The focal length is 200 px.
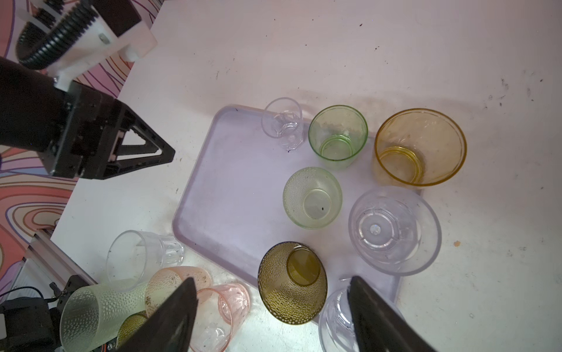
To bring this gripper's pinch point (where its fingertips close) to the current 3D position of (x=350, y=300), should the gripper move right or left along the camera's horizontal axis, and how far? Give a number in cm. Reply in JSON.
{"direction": "right", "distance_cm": 3.9}

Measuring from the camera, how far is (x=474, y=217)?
0.26 meters

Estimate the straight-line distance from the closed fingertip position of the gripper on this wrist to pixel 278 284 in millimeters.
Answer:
189

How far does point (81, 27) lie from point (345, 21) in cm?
41.9

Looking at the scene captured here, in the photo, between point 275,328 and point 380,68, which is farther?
point 380,68

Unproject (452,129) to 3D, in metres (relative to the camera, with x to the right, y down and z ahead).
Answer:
(0.192, -0.045, 0.207)

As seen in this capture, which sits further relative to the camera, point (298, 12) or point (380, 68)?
point (298, 12)

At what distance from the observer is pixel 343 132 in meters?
0.32

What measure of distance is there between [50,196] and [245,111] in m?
0.59

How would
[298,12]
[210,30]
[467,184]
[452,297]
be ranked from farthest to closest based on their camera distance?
1. [210,30]
2. [298,12]
3. [467,184]
4. [452,297]

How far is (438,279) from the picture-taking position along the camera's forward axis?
0.826 feet

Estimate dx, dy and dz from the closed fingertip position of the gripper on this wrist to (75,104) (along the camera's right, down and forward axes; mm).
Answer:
(-137, -98, 45)

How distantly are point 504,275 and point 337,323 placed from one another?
0.20m

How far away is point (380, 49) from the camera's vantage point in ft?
1.14

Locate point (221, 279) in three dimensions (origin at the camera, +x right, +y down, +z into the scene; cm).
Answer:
(-8.5, 17.0, 34.3)

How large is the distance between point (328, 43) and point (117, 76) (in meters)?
0.61

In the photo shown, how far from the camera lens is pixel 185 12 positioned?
21.86 inches

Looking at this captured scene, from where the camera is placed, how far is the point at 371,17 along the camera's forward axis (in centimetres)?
36.8

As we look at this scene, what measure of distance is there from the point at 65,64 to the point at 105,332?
32.2 cm

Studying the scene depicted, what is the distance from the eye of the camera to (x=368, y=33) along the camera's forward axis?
36.3 cm

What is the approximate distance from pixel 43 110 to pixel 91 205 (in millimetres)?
458

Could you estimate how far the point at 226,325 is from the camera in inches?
9.87

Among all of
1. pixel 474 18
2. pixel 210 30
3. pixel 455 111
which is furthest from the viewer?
pixel 210 30

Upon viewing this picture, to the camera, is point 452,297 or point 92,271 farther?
point 92,271

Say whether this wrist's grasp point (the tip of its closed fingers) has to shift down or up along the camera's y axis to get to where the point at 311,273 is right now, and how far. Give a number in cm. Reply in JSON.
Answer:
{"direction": "down", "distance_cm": 8.4}

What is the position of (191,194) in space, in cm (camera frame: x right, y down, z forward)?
(-15.7, 3.5, 39.8)

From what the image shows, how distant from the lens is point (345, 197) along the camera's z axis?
1.005 ft
